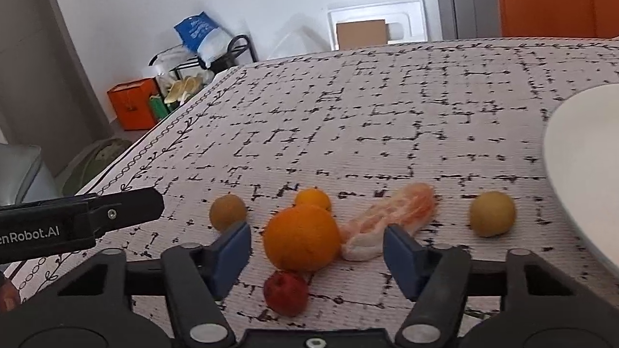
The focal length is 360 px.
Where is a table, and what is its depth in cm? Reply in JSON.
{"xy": [402, 112], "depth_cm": 31.2}
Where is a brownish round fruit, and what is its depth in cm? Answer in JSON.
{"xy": [228, 211], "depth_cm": 23.5}
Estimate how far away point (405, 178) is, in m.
0.25
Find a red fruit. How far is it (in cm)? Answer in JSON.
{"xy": [285, 292], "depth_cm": 17.0}
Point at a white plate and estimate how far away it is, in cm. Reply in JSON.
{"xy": [597, 141], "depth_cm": 19.4}
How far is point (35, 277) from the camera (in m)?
0.23
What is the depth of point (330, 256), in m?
0.19
